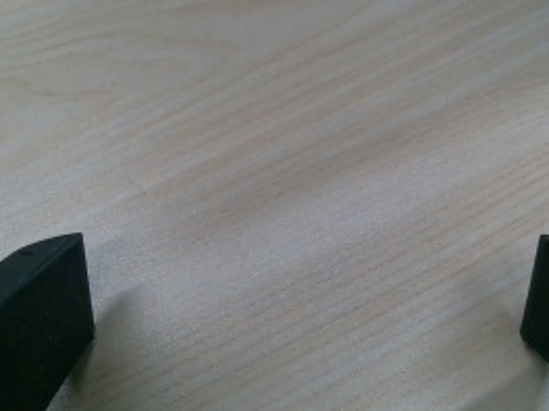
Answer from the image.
Prompt: Estimate, in the real 3D scene, the distance from the point at [344, 260] to the point at [485, 389]. Reply in plain English.
Response: It's about 0.05 metres.

Prompt: What's the distance to the point at [325, 173] from the camera position? Reply in plain English.
Response: Roughly 0.14 metres from the viewpoint.

Prompt: What's the camera depth reading for the point at [485, 389]? Reply in plain English.
Response: The point at [485, 389] sits about 0.11 metres away.

Prompt: Let me know the depth of the point at [344, 260]. Reply in plain English.
Response: It's 0.13 metres away.

Prompt: What is the direct line distance between the point at [333, 115] and the point at [354, 275]? Reply in plain English.
Response: Just about 0.06 metres.

Prompt: Estimate the distance between the camera and the point at [94, 277]. Reply in plain English.
Response: Roughly 0.13 metres.

Prompt: Give an estimate of the distance between the point at [59, 366] and the point at [94, 277]. Reply in plain English.
Response: It comes to 0.05 metres.

